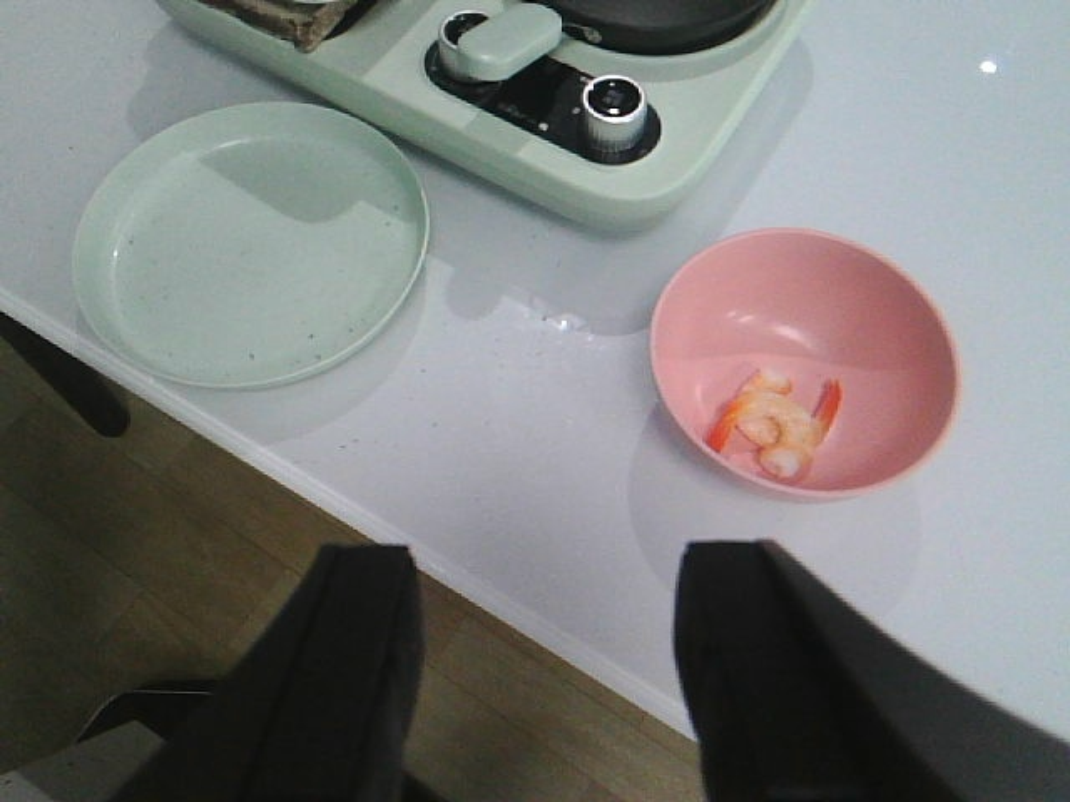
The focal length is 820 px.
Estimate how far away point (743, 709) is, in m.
0.080
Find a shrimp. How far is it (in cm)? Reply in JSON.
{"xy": [786, 433], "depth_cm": 38.8}
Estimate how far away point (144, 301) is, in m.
0.436
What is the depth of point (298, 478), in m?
0.398
